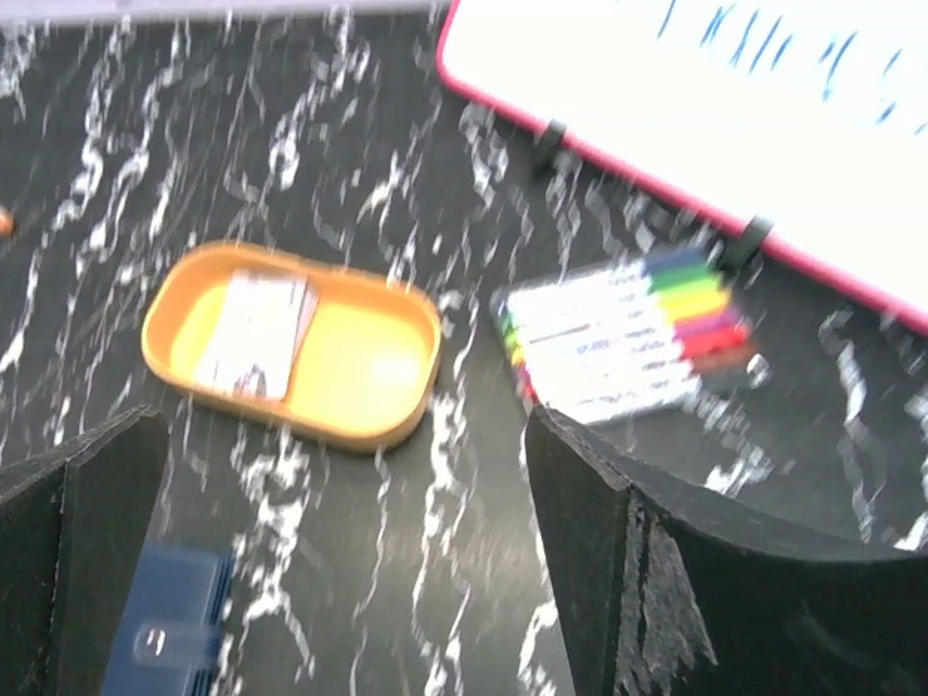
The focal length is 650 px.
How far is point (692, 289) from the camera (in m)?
0.42
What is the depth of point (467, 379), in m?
0.42
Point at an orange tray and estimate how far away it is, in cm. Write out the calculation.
Position in the image: (368, 357)
Edge pixels: (267, 422), (316, 264)
Apparent span = √((316 - 267)² + (422 - 264)²) = 165 px
Real span ≈ 11.0 cm
Distance from the camera = focal length × real span / apparent span = 650 × 11.0 / 165 = 43.3 cm
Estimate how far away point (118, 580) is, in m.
0.12
